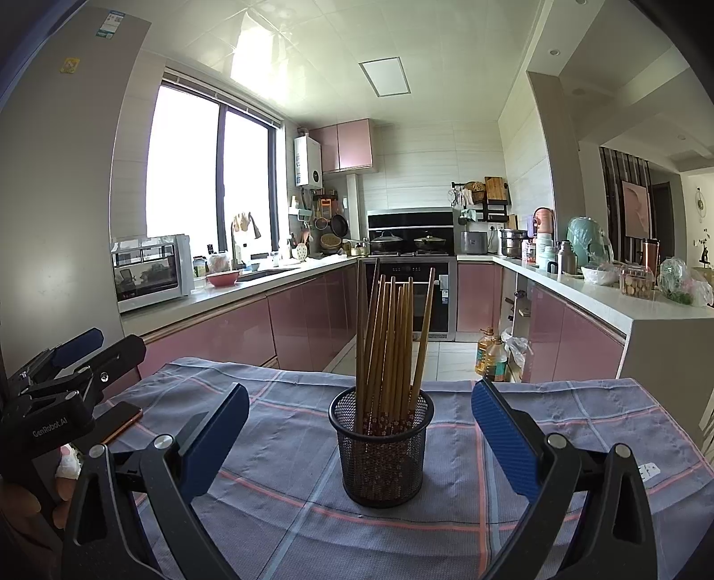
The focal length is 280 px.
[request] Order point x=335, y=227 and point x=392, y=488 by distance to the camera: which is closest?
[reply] point x=392, y=488
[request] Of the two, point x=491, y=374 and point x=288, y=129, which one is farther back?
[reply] point x=288, y=129
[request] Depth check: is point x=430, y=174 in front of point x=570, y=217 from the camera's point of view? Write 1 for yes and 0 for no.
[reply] 0
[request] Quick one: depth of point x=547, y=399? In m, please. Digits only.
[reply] 0.32
